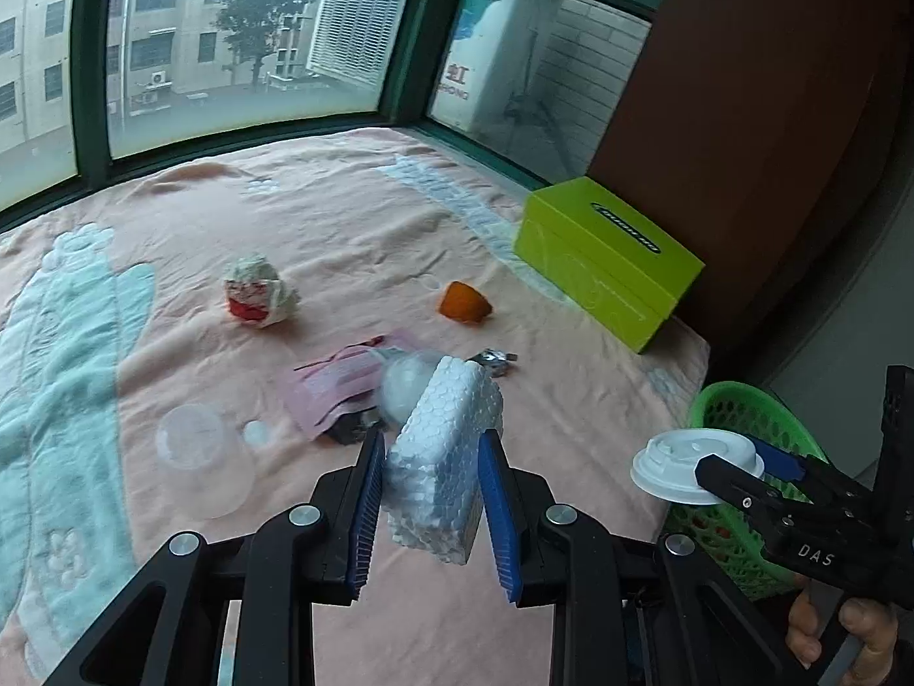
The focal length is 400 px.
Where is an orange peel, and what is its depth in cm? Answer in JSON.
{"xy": [462, 301], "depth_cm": 37.5}
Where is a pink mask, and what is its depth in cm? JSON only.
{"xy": [337, 386], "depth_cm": 26.9}
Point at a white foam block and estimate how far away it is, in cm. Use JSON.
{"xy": [442, 451], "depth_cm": 11.8}
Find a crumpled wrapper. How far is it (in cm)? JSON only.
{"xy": [259, 291], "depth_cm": 28.6}
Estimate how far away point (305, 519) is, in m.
0.077
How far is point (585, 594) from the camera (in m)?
0.057
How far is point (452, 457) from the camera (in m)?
0.120
